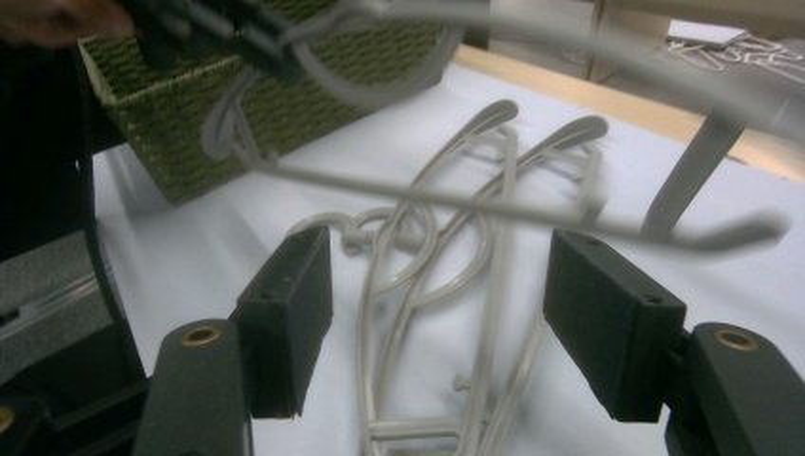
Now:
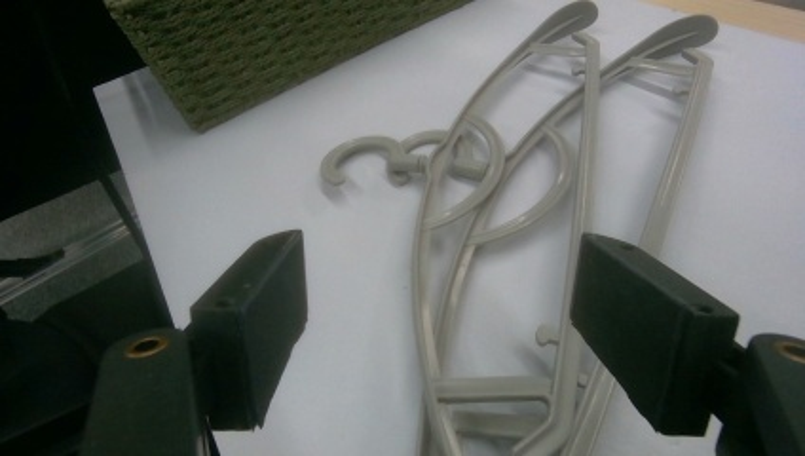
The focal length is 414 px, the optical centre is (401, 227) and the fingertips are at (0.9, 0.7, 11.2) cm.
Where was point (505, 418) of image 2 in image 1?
[424, 451]
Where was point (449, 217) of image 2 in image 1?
[394, 282]
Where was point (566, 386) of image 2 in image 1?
[474, 423]
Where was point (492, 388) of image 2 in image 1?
[415, 427]
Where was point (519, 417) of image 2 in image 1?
[435, 449]
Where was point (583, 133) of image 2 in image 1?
[502, 211]
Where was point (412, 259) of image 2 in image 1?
[358, 321]
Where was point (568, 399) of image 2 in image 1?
[474, 434]
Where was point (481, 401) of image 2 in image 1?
[405, 438]
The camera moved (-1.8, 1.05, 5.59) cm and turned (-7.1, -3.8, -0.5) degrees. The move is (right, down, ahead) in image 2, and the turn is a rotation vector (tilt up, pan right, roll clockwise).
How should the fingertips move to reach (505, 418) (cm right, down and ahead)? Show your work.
In image 1: (424, 451)
Lens distortion: small
Without the rotation = (424, 451) rotated by (7.1, 3.8, 0.5) degrees = (448, 390)
Disparity in x = 448 - 505 = -57 px
Pixels from centre = 448 - 401 = 47 px
Depth = (focal length × move right - pixels from centre × move ahead) / disparity = (414 × (-1.8) - 47 × 5.59) / (-57) = (-745.2 - 262.73) / (-57) = -1007.93 / (-57) = 17.7 cm
Right of the camera = (x - centre x) × depth / focal length = (505 - 401) × 17.7 / 414 = 4.4 cm
Down from the camera = (y - centre y) × depth / focal length = (418 - 227) × 17.7 / 414 = 8.2 cm
From the fingertips = (right, down, depth) - fingertips = (4.4, 8.2, 17.7) - (0.9, 0.7, 11.2) = (3.5, 7.5, 6.5) cm
Between the fingers? no
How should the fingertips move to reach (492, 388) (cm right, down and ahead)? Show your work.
In image 1: (415, 427)
Lens distortion: small
Without the rotation = (415, 427) rotated by (7.1, 3.8, 0.5) degrees = (440, 368)
Disparity in x = 440 - 492 = -52 px
Pixels from centre = 440 - 401 = 39 px
Depth = (focal length × move right - pixels from centre × move ahead) / disparity = (414 × (-1.8) - 39 × 5.59) / (-52) = (-745.2 - 218.01) / (-52) = -963.21 / (-52) = 18.5 cm
Right of the camera = (x - centre x) × depth / focal length = (492 - 401) × 18.5 / 414 = 4.1 cm
Down from the camera = (y - centre y) × depth / focal length = (388 - 227) × 18.5 / 414 = 7.2 cm
From the fingertips = (right, down, depth) - fingertips = (4.1, 7.2, 18.5) - (0.9, 0.7, 11.2) = (3.2, 6.5, 7.3) cm
Between the fingers? no
